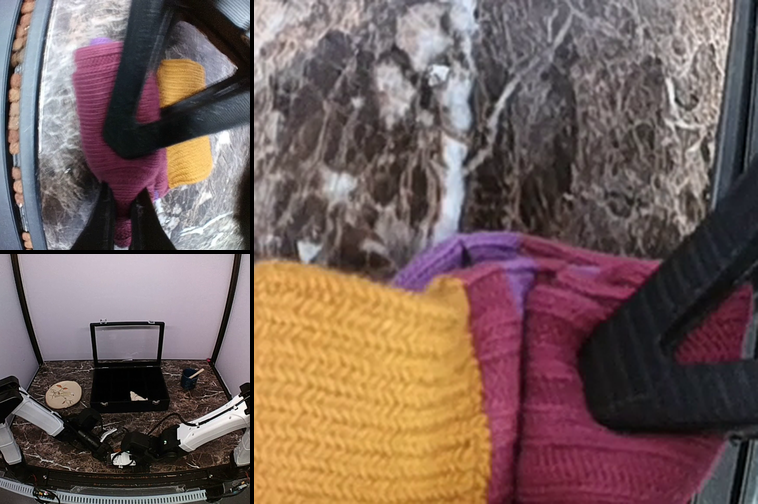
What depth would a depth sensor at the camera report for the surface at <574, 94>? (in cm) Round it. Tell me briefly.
13 cm or so.
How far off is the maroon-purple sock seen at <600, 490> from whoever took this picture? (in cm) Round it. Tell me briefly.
Close to 8 cm.
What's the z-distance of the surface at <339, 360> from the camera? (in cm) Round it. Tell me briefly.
The camera is 7 cm from the surface at <339, 360>.
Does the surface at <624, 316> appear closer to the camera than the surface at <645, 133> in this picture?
Yes.
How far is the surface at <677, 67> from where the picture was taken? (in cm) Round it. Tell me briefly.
I'd estimate 16 cm.
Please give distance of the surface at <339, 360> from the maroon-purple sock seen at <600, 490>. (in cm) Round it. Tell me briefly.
They're about 4 cm apart.
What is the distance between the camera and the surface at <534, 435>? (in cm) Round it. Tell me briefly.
That's 9 cm.
